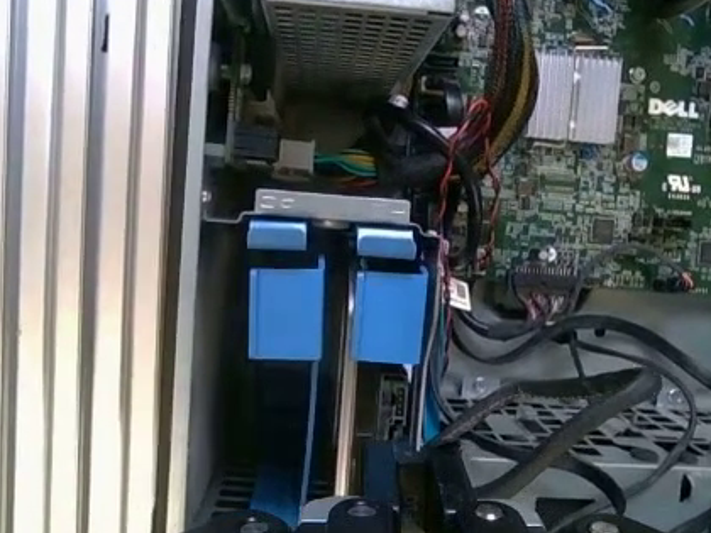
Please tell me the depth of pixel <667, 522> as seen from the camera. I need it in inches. 10.4
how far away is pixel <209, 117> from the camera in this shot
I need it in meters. 0.195
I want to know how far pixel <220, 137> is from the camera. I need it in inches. 7.8
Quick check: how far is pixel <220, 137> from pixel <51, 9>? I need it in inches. 7.2
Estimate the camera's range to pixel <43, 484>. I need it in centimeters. 33.5
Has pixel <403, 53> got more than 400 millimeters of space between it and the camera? No.
